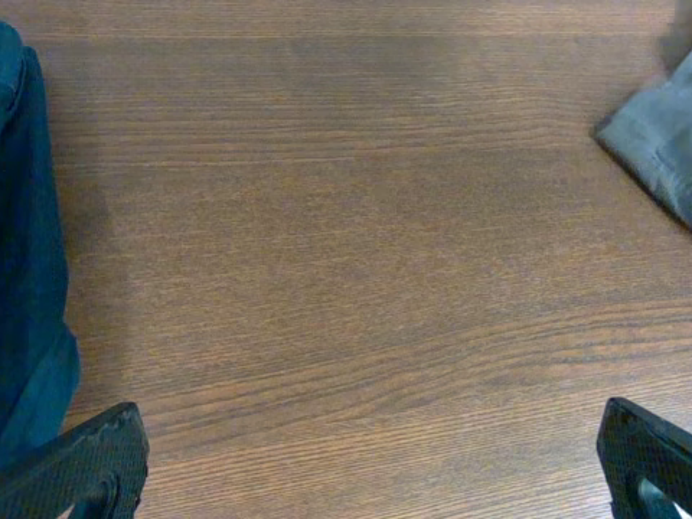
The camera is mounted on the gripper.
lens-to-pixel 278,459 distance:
26 cm
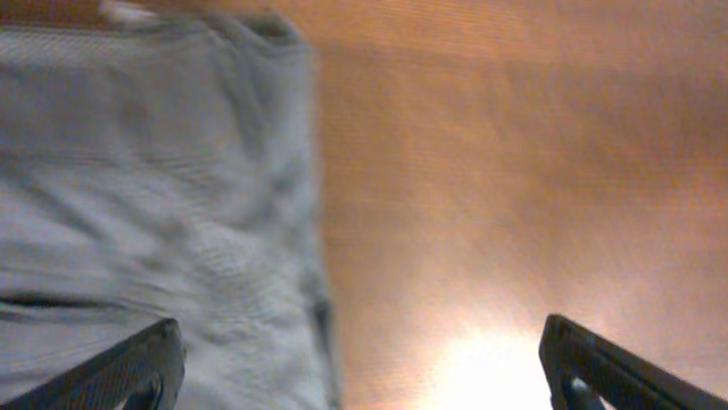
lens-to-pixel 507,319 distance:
27 cm
